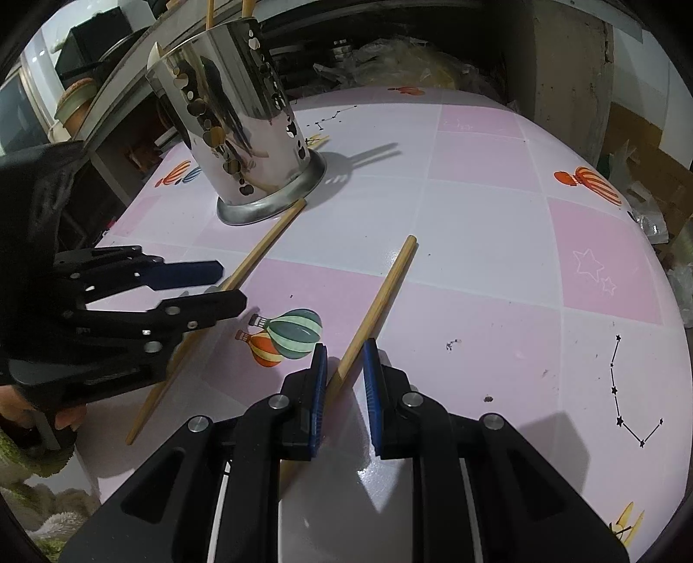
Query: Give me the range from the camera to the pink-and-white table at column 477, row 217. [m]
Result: 0.160 metres.
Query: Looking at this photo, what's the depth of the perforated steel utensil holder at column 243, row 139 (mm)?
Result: 167 millimetres.
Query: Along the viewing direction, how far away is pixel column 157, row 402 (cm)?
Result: 14.0 centimetres.
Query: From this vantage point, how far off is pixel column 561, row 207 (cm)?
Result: 14.5 centimetres.
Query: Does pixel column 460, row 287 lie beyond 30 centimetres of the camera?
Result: No.
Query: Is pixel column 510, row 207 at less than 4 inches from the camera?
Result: No.
